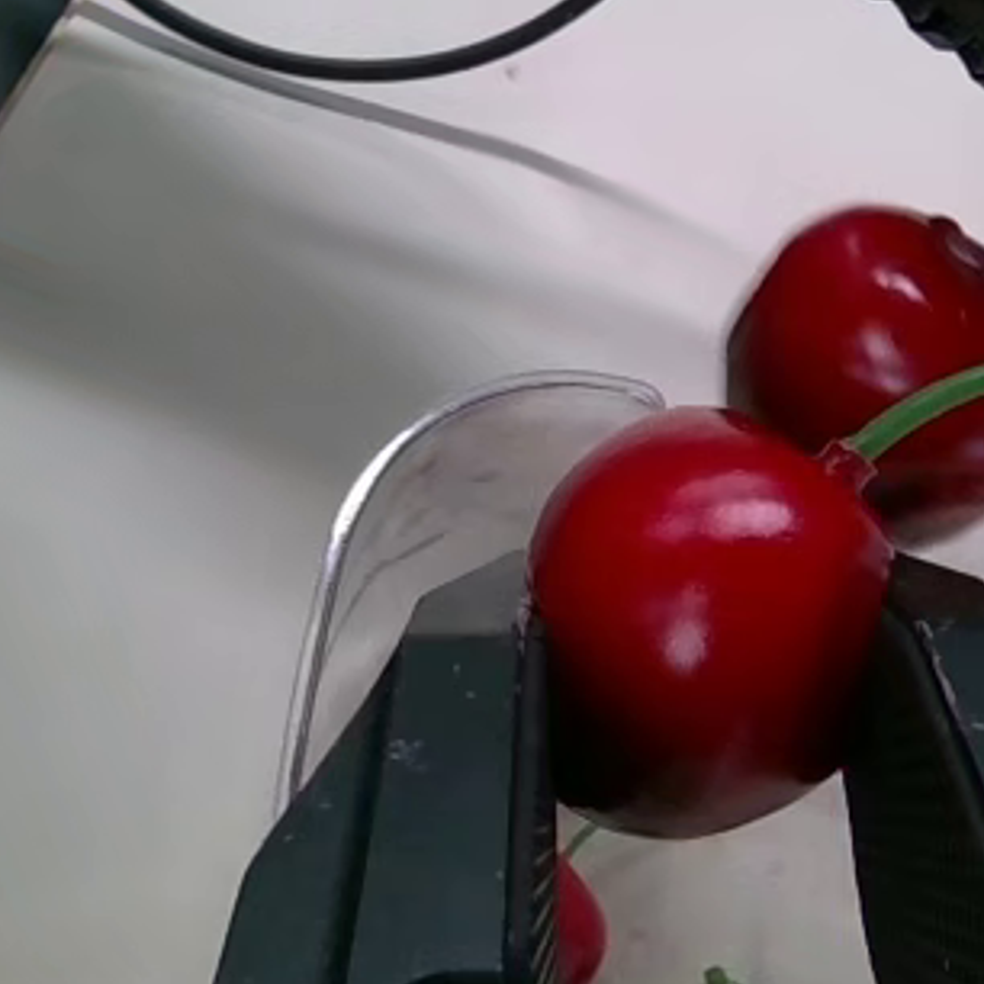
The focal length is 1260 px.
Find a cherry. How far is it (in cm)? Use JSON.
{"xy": [705, 564], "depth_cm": 8.0}
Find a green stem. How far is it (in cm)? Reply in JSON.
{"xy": [712, 979], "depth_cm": 23.6}
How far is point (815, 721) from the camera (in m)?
0.08
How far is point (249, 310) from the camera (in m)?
0.28
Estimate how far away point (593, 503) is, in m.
0.09
